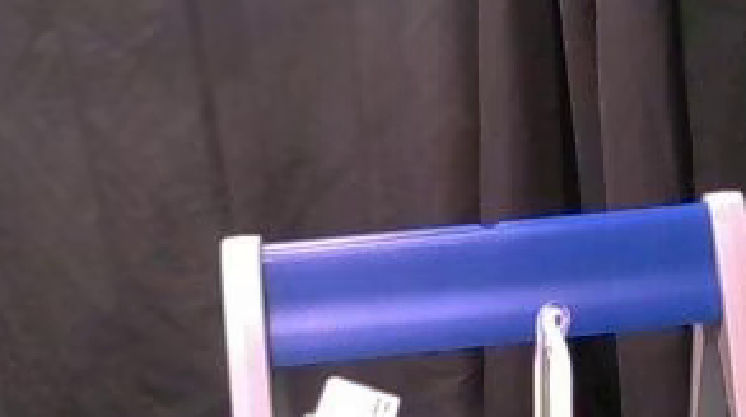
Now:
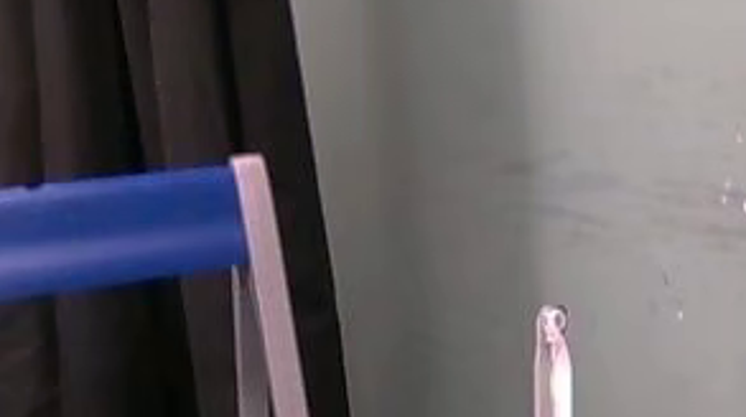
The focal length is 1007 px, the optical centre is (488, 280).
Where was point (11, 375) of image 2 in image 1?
[438, 404]
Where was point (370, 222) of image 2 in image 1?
out of view
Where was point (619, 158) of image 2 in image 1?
out of view
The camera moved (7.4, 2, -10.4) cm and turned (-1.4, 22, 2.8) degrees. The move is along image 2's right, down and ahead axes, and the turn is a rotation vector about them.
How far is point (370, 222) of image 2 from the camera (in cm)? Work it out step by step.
Match in image 1: out of view, so can't triangulate
Depth by eye ≈ 146.8 cm
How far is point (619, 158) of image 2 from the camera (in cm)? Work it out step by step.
Match in image 1: out of view, so can't triangulate
Depth by eye ≈ 98.5 cm
